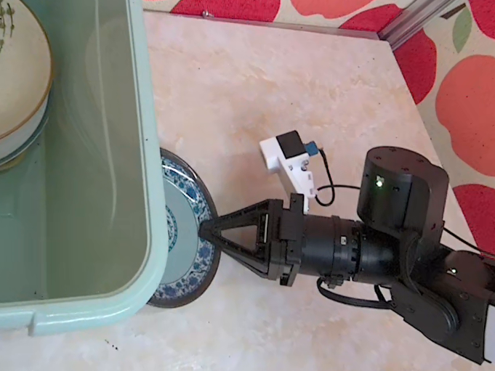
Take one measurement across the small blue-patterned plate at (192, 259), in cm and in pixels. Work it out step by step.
True size ≈ 13.4 cm
Edges: (181, 305), (192, 170)
Apparent size = sqrt((192 - 181)^2 + (305 - 170)^2) = 135 px
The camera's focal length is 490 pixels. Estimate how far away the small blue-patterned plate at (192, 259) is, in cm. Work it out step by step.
Distance = focal length * true size / apparent size = 490 * 13.4 / 135 = 48.6 cm
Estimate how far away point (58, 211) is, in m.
0.42
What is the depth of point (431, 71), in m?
0.86
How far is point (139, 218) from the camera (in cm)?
29.1
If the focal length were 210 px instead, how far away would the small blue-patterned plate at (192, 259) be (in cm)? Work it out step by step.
Distance = focal length * true size / apparent size = 210 * 13.4 / 135 = 20.8 cm
